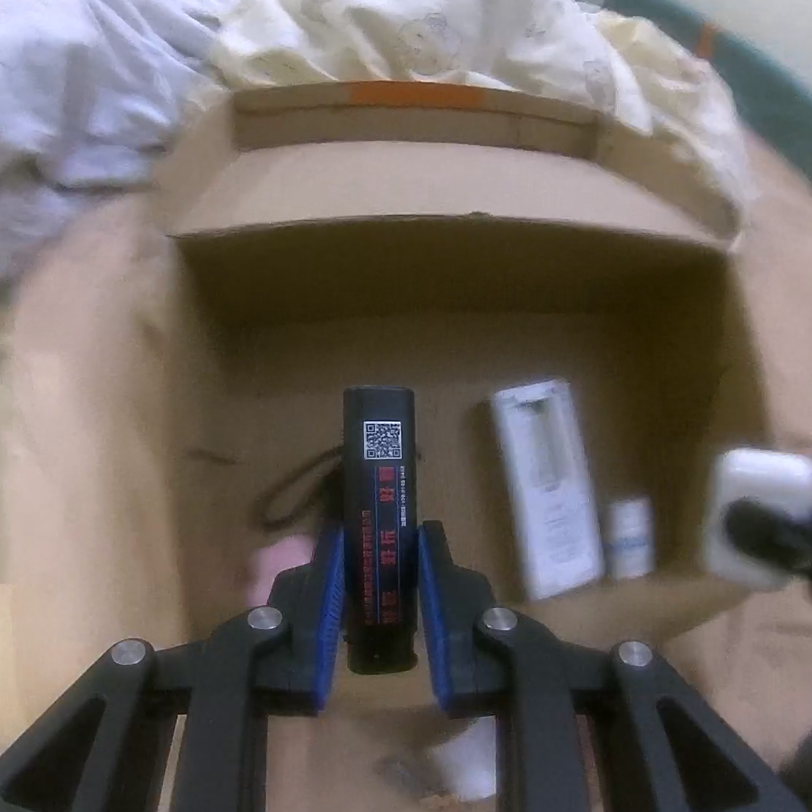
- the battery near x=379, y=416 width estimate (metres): 0.02
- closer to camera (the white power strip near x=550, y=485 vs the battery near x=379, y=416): battery
